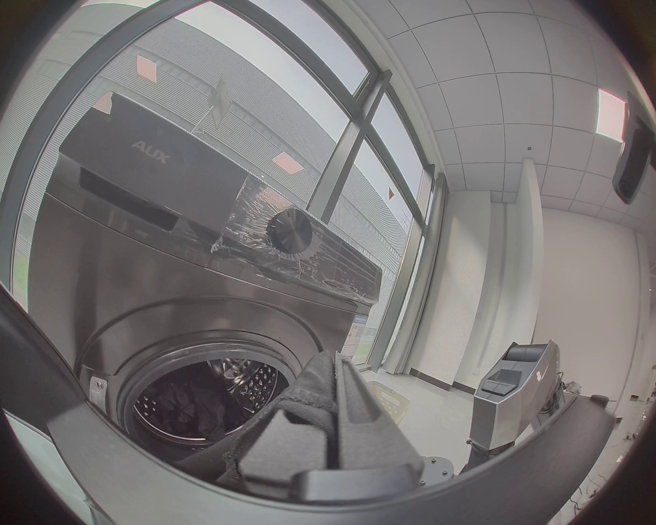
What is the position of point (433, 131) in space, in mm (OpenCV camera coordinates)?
(1253, -1528, 1579)

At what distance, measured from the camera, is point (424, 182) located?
2.193 meters

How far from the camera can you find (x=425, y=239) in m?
2.185

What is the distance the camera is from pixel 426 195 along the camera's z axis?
2156mm

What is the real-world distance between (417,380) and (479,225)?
223.1cm

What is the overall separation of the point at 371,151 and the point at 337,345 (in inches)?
61.62

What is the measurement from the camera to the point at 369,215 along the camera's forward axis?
1479 mm

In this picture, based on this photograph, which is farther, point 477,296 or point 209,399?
point 477,296

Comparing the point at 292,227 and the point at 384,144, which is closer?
the point at 292,227

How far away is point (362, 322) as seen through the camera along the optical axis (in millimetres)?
413

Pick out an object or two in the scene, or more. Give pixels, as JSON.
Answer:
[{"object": "cloth", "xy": [301, 397]}]

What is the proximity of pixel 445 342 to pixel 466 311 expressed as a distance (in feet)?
1.550

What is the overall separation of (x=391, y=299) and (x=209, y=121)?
223.0 centimetres

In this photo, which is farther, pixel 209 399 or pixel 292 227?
pixel 209 399

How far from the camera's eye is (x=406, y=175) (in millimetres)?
1855

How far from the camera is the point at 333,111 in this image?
3.451ft

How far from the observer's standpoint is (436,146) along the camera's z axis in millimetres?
1741

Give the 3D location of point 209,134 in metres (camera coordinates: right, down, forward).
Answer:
(-0.544, -0.593, 0.616)
